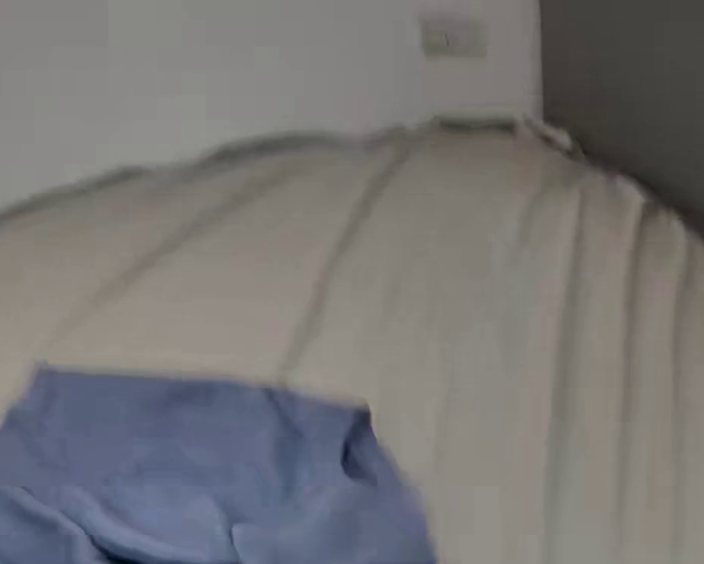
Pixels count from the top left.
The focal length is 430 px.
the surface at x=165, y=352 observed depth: 0.412 m
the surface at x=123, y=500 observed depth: 0.254 m
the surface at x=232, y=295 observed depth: 0.492 m
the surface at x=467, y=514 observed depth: 0.249 m
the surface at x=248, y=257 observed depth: 0.571 m
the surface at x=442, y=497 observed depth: 0.261 m
